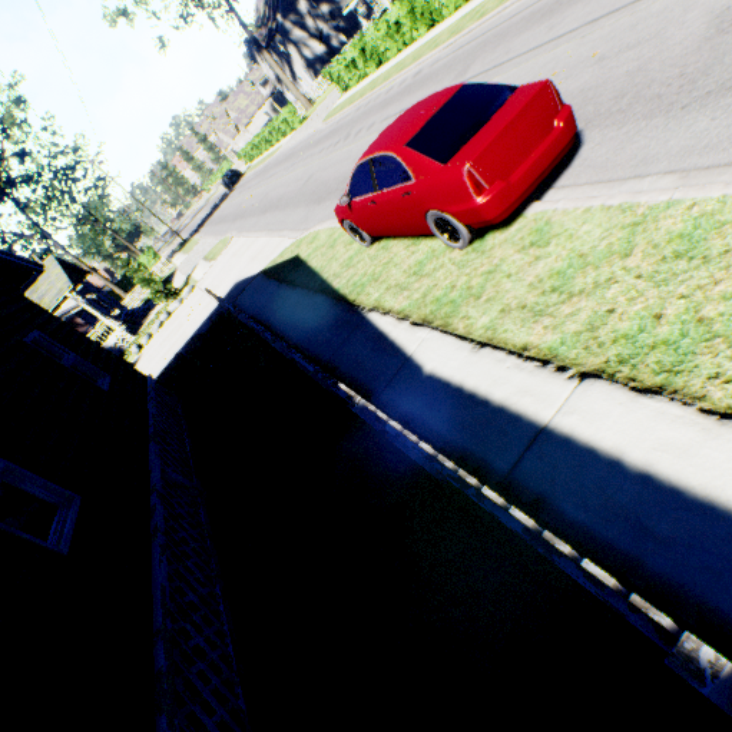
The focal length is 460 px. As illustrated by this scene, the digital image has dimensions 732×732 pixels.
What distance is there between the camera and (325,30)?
47927 mm

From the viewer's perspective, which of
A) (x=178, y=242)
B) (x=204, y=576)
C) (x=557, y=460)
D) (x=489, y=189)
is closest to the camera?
(x=557, y=460)

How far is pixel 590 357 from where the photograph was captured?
3873 mm

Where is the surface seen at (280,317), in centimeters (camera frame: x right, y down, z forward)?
(-195, -112, 1025)

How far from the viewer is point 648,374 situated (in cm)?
344

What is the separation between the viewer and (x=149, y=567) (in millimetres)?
4752

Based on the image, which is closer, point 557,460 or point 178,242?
point 557,460

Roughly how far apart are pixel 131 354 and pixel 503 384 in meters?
24.4

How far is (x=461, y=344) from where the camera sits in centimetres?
516

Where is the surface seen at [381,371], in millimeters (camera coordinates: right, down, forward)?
(199, 62, 5953)

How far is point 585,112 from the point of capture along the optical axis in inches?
261

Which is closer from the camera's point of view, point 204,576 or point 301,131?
point 204,576

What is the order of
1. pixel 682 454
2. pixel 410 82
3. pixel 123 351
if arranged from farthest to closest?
pixel 123 351, pixel 410 82, pixel 682 454

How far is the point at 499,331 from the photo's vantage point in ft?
15.9

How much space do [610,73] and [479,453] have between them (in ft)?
20.8

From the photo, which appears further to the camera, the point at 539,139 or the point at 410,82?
the point at 410,82

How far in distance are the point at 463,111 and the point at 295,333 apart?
486 cm

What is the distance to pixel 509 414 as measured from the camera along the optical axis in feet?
13.5

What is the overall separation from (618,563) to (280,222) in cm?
1711

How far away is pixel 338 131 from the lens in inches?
868

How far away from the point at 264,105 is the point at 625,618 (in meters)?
73.2

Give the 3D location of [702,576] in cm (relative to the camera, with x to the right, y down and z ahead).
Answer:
(179, 112, 255)

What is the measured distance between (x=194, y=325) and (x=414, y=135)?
13.3 m
